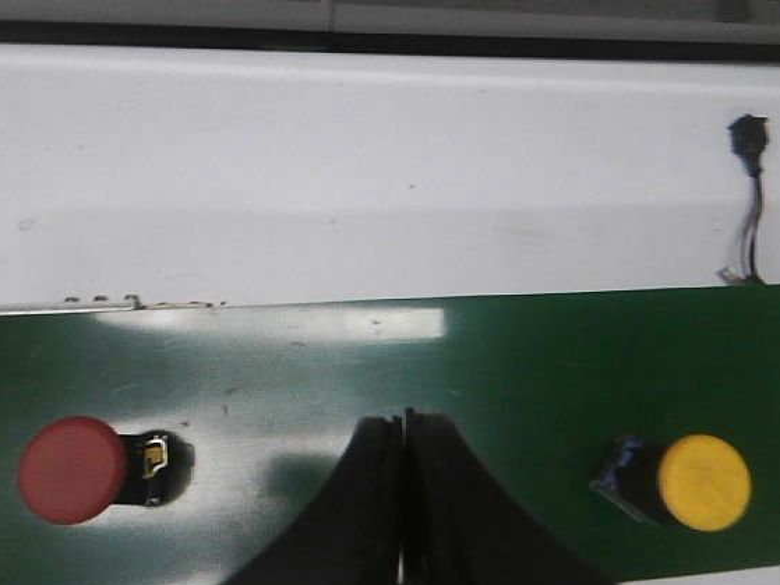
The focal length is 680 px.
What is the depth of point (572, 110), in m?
0.465
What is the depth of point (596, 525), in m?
0.336
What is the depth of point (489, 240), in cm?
43.4
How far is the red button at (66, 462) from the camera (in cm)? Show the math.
Real size: about 3.9 cm
Opposite edges: (41, 433), (105, 508)
Apparent size = sqrt((105 - 41)^2 + (508 - 433)^2) = 99 px
Depth = focal length * real size / apparent size = 680 * 3.9 / 99 = 26.8 cm
